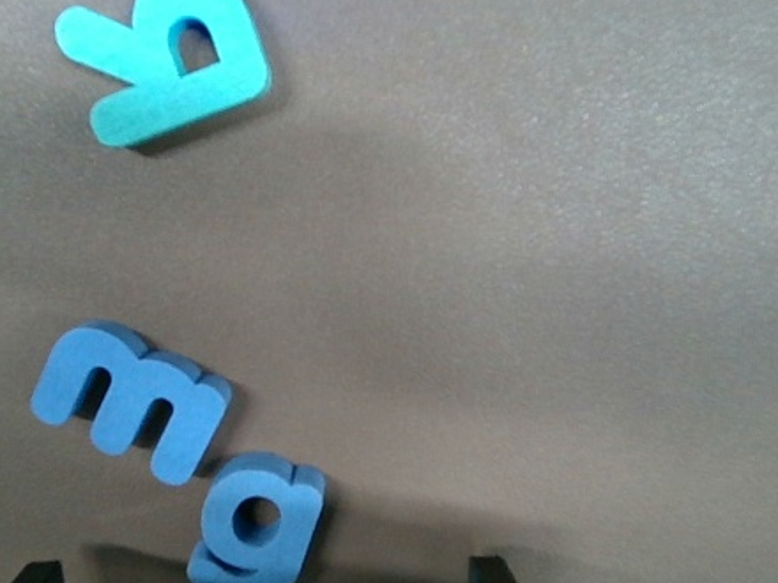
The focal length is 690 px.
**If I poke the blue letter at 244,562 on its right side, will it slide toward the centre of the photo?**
no

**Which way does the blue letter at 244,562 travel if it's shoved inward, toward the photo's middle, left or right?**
right

